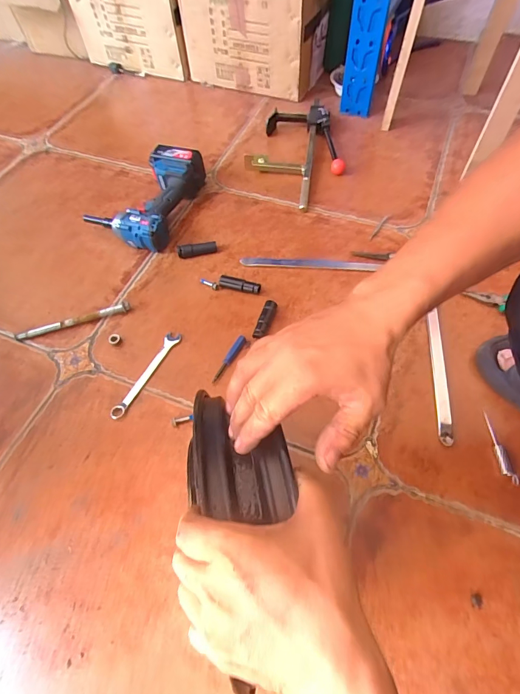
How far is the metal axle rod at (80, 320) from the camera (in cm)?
66.5
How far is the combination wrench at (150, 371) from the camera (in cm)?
61.2
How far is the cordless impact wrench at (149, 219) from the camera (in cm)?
79.4
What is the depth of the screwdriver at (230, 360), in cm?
61.5
